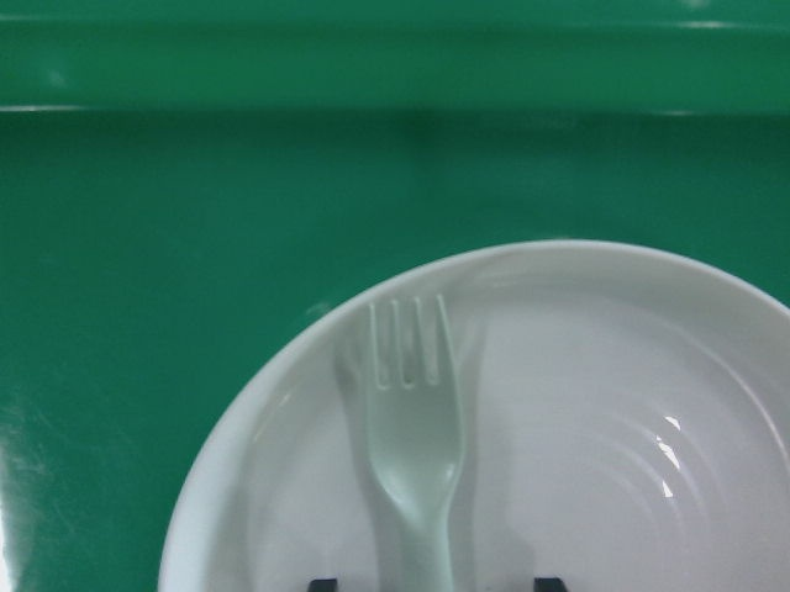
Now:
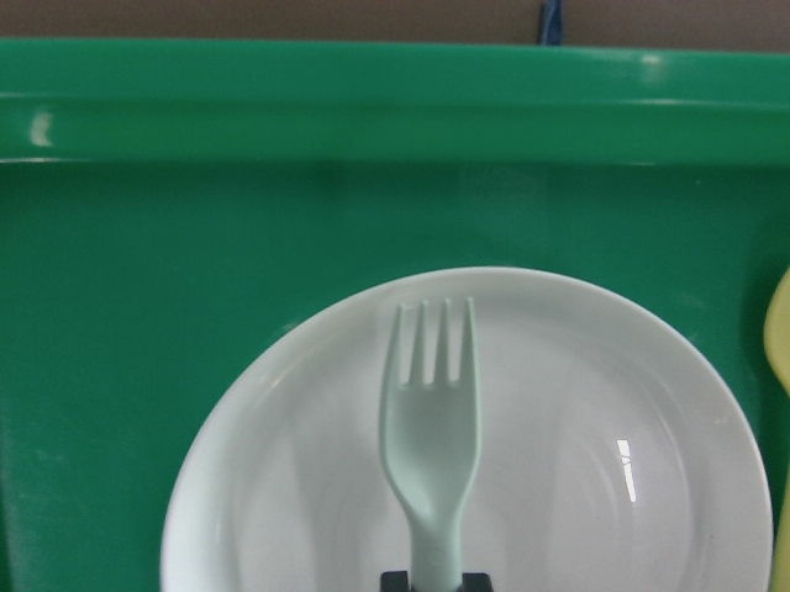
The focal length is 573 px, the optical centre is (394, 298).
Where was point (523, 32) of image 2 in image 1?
out of view
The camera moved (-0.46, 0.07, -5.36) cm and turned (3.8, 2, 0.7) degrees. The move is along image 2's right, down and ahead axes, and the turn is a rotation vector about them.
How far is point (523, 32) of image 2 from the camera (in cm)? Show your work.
In image 1: out of view, so can't triangulate
Depth by eye ≈ 19.1 cm
